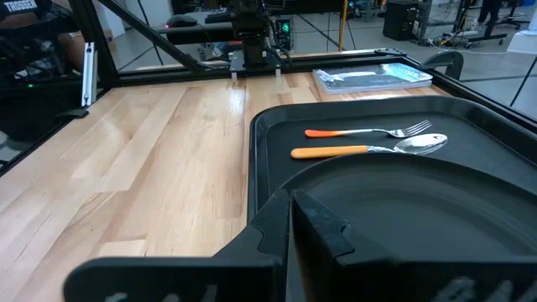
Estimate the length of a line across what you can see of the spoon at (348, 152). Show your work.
Real size ≈ 21.2 cm
Opposite edges: (296, 158), (446, 142)
Size in the image = √((446 - 296)² + (158 - 142)²) = 151 px
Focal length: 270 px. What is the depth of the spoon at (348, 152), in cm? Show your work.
Depth = focal length × real size / size in the image = 270 × 21.2 / 151 = 37.9 cm
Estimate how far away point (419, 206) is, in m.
0.283
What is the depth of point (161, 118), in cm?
49.9
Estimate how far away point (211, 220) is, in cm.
28.4
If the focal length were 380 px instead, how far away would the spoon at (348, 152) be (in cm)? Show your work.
Depth = focal length × real size / size in the image = 380 × 21.2 / 151 = 53.4 cm
